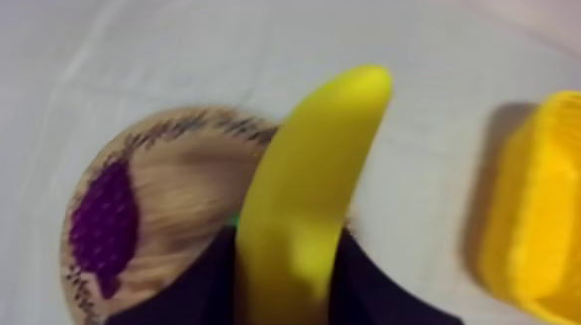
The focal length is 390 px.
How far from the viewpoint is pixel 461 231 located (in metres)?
0.368

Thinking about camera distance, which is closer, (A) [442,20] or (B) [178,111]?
(B) [178,111]

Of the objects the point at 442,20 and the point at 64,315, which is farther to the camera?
the point at 442,20

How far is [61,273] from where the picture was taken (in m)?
0.343

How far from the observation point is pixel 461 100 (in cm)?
39.6

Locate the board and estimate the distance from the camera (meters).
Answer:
[182, 190], 0.369 meters

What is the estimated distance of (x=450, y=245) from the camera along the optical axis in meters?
0.365

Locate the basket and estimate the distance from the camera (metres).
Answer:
(558,209), 0.373 metres

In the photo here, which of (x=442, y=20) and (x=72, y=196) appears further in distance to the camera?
(x=442, y=20)

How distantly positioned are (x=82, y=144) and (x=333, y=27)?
12.07 inches

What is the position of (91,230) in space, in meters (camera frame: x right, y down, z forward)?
(-0.182, 0.061, 0.314)

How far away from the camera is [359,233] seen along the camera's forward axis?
1.202 feet

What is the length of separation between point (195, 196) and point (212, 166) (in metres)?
0.033

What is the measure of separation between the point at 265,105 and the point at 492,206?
0.259 m

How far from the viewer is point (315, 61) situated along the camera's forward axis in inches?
15.78

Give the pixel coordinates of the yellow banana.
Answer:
(306, 201)

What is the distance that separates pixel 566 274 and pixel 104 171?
51.8 centimetres

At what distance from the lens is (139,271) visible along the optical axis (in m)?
0.353

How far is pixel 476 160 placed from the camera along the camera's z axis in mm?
383

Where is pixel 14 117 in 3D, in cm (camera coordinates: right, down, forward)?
(-34.2, -5.8, 38.5)
